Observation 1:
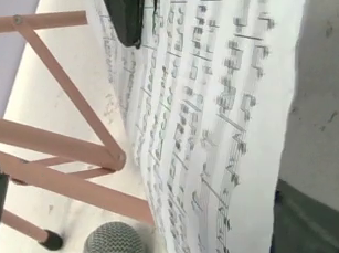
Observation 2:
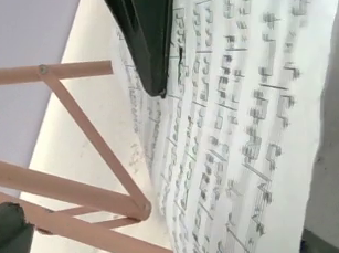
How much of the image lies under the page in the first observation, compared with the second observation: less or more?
More
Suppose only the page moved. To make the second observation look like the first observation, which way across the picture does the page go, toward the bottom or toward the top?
Toward the top
